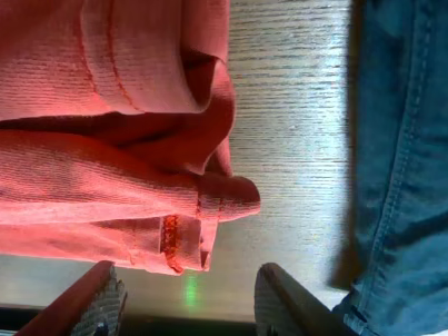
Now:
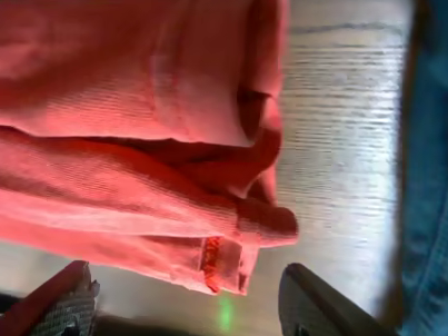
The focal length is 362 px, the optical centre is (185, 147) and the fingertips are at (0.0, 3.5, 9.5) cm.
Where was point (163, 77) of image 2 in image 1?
[96, 39]
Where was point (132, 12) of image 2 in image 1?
out of view
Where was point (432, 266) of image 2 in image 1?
[385, 219]
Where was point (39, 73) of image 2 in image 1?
out of view
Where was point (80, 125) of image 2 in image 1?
[8, 106]
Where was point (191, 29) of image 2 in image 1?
out of view
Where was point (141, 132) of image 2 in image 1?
[80, 108]
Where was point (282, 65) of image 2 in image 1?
[226, 25]
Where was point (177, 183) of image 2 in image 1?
[130, 167]
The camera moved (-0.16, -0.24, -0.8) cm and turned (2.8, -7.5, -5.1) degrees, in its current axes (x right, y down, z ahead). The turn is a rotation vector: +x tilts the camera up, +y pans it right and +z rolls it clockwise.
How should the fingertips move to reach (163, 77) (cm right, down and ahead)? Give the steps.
Same point in image 1: (96, 39)
Lens distortion: small
Without the rotation = (96, 39) rotated by (-2.8, 7.5, 5.1) degrees = (154, 55)
Disparity in y = 55 - 77 = -22 px
Pixels from centre = 55 - 147 = -92 px
Depth = (focal length * move down - pixels from centre * move ahead) / disparity = (362 * (-0.24) - (-92) * (-0.8)) / (-22) = (-86.88 - 73.6) / (-22) = -160.48 / (-22) = 7.3 cm
Right of the camera = (x - centre x) * depth / focal length = (163 - 185) * 7.3 / 362 = -0.4 cm
Down from the camera = (y - centre y) * depth / focal length = (77 - 147) * 7.3 / 362 = -1.4 cm
From the fingertips = (right, down, depth) - fingertips = (-0.4, -1.4, 7.3) - (0.0, 3.5, 9.5) = (-0.4, -4.9, -2.2) cm
Between the fingers? no
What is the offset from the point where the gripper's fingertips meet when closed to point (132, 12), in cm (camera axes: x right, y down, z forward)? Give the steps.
Same point in image 1: out of view, so can't triangulate
Estimated depth: about 8.5 cm
Right of the camera = (x - centre x) * depth / focal length = (132 - 185) * 8.5 / 362 = -1.2 cm
Down from the camera = (y - centre y) * depth / focal length = (12 - 147) * 8.5 / 362 = -3.2 cm
From the fingertips = (right, down, depth) - fingertips = (-1.2, -3.2, 8.5) - (0.0, 3.5, 9.5) = (-1.2, -6.7, -1.0) cm
Between the fingers? no
